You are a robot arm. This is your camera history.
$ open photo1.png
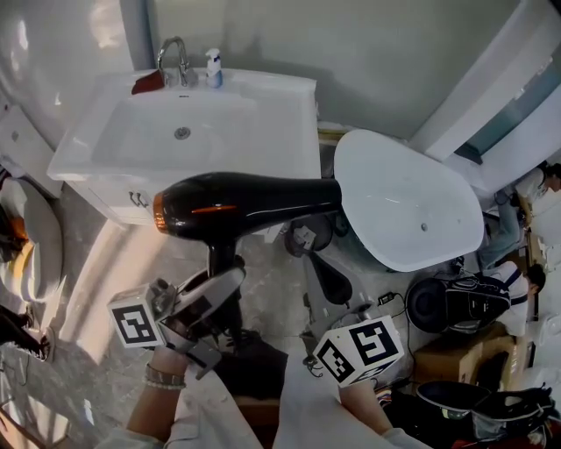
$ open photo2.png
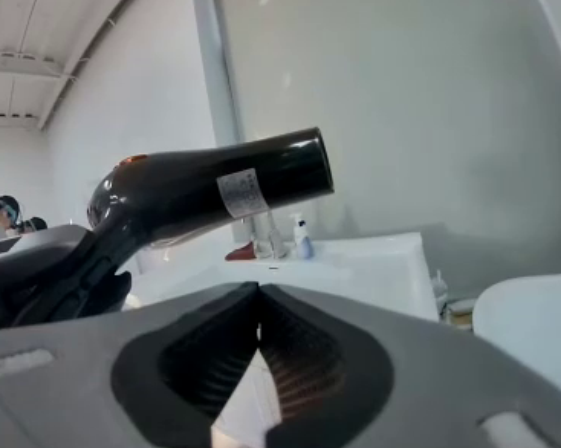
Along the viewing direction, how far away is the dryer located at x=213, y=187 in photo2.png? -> roughly 0.153 metres
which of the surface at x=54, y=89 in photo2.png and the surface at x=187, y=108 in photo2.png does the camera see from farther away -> the surface at x=54, y=89 in photo2.png
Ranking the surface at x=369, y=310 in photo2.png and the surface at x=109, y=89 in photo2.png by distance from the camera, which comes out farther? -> the surface at x=109, y=89 in photo2.png
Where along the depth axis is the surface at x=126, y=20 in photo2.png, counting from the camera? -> roughly 1.138 metres
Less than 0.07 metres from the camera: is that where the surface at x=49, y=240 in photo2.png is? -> no
